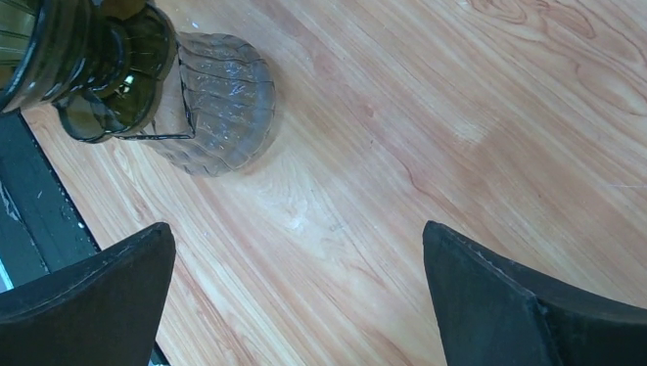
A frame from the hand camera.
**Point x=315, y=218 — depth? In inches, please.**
11.8

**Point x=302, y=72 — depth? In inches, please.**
12.3

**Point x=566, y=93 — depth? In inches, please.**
9.7

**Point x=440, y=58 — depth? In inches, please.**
10.8

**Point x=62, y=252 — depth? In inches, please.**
15.7

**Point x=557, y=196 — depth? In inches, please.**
9.7

